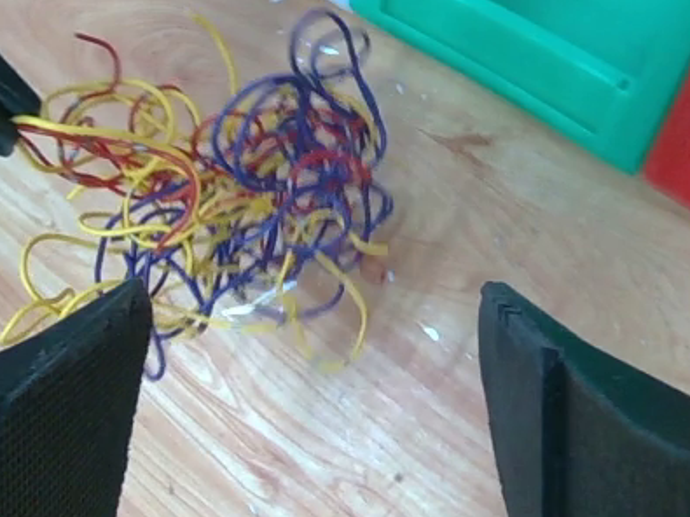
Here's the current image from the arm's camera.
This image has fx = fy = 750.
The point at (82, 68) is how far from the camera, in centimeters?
Maybe 36.3cm.
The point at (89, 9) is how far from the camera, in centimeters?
Maybe 36.9cm.
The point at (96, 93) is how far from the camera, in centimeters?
Maybe 35.0cm.
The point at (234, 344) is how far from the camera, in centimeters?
Maybe 30.0cm.
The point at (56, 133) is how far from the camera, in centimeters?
Maybe 18.5cm.
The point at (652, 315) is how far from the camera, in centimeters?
Maybe 24.3cm.
